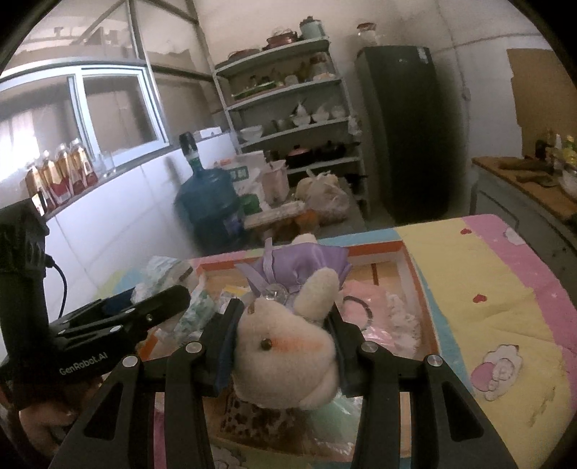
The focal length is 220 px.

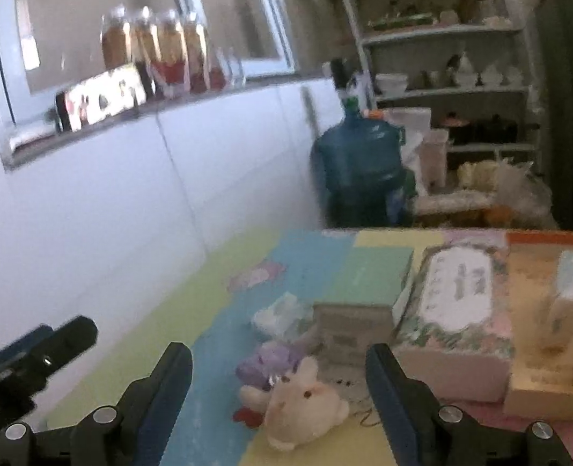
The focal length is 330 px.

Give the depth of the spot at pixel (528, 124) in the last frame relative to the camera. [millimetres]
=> 1466 mm.
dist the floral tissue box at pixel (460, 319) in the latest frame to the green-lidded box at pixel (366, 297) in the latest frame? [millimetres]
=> 70 mm.
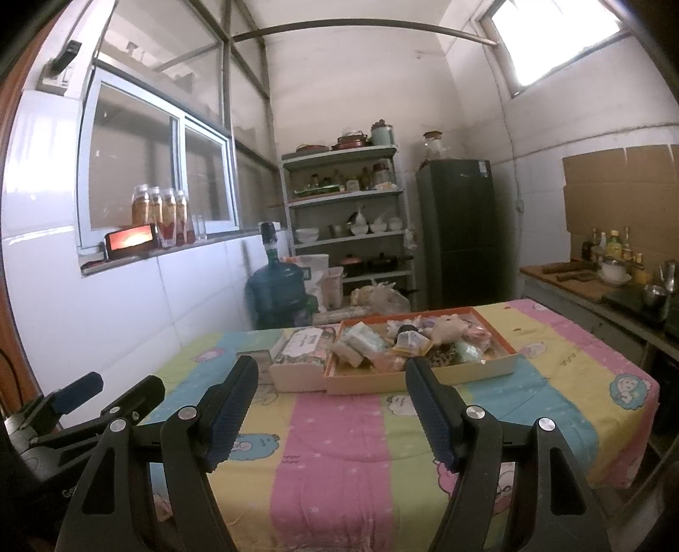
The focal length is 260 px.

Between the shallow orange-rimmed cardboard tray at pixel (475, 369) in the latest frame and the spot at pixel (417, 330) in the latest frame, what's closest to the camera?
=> The shallow orange-rimmed cardboard tray at pixel (475, 369) in the latest frame.
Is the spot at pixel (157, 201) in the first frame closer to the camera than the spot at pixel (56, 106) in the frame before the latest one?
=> No.
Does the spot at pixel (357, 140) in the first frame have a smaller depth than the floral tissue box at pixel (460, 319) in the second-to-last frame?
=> No.
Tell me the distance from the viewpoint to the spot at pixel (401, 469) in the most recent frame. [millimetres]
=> 217 mm.
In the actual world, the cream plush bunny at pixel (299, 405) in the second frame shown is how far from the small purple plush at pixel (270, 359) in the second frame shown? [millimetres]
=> 53 mm.
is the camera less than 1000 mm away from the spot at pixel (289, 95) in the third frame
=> No.
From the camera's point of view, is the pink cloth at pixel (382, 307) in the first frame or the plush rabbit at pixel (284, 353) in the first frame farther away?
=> The pink cloth.
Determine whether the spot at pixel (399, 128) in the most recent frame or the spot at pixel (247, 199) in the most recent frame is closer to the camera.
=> The spot at pixel (247, 199) in the most recent frame.
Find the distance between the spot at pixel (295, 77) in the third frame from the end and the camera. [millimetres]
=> 1536 mm.
